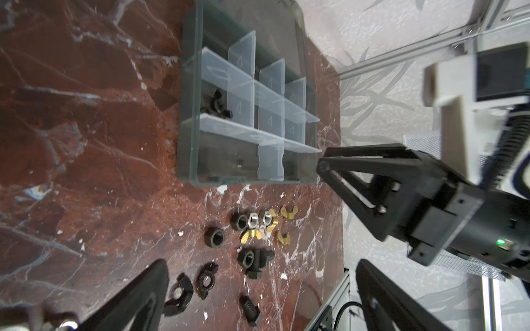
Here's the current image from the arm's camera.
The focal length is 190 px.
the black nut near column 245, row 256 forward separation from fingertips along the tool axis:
14 cm
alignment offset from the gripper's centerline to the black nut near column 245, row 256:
3 cm to the left; 16 cm down
